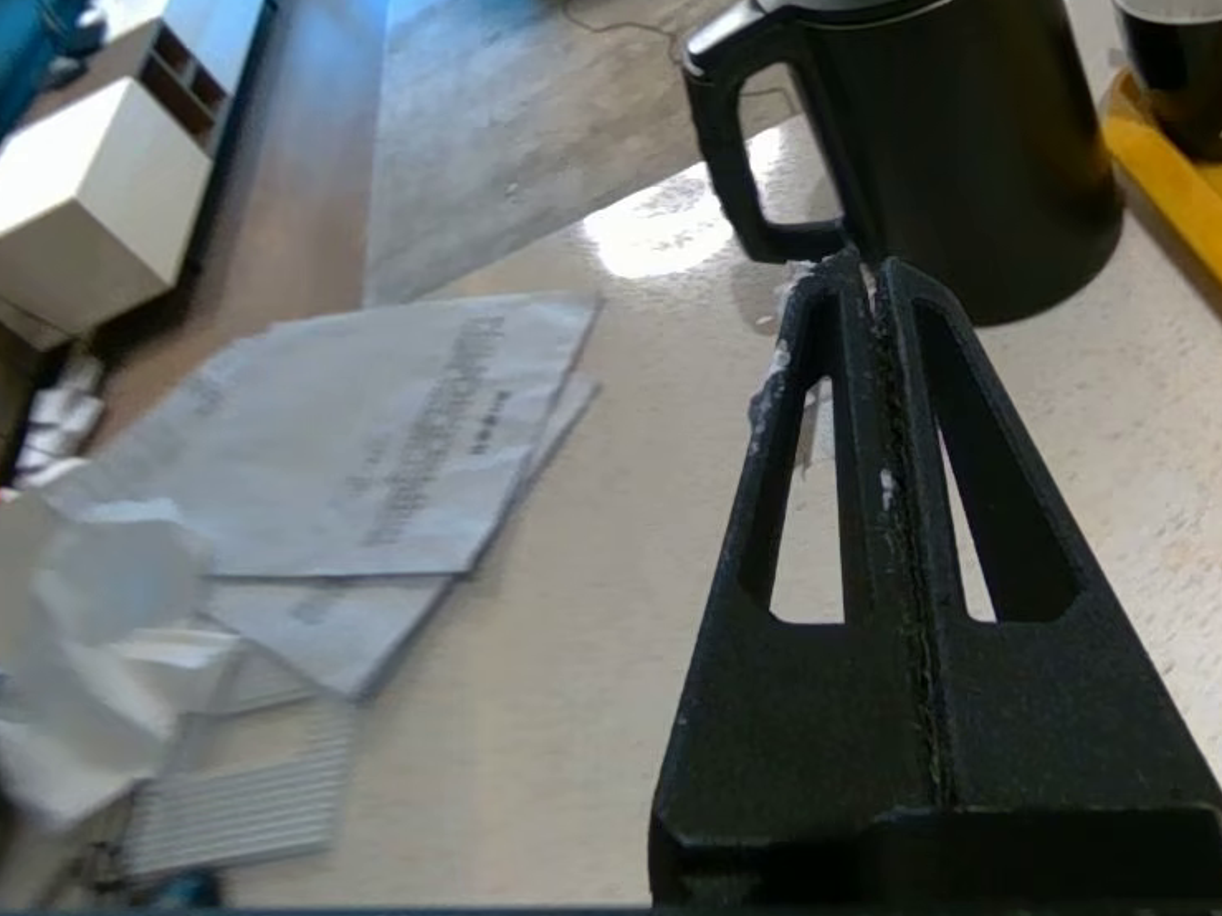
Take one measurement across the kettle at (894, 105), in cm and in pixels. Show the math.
Physical size ≈ 17.6 cm
Endpoints: (698, 144), (1081, 68)
Size in the image = √((1081 − 698)² + (144 − 68)²) = 390 px
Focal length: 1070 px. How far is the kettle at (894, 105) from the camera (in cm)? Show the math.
Depth = focal length × physical size ÷ size in the image = 1070 × 17.6 ÷ 390 = 48.3 cm
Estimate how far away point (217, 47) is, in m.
3.22
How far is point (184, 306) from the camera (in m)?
2.74
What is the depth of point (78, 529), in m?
0.63
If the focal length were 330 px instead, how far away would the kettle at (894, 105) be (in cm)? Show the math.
Depth = focal length × physical size ÷ size in the image = 330 × 17.6 ÷ 390 = 14.9 cm
